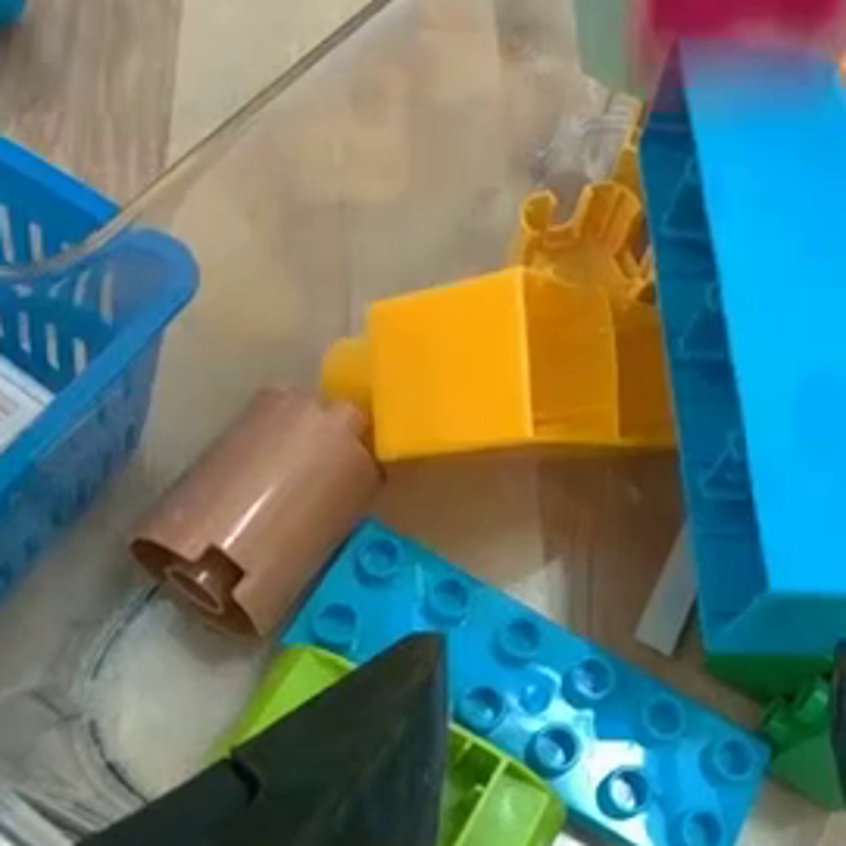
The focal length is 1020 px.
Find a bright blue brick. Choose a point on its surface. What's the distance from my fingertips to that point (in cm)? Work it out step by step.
Where the fingertips would meet: at (646, 681), depth ≈ 10.9 cm
Bright blue brick: at (654, 766), depth ≈ 20.0 cm
Forward = object depth − fingertip depth = 20.0 − 10.9 = 9.1 cm
Right of the fingertips ≈ 1.0 cm
Down from the fingertips ≈ 3.2 cm
Total distance = √(forward² + right² + down²) = √(9.1² + 1.0² + 3.2²) = 9.7 cm
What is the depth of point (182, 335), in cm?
23.2
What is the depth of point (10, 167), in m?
0.175
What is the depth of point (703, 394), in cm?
19.9
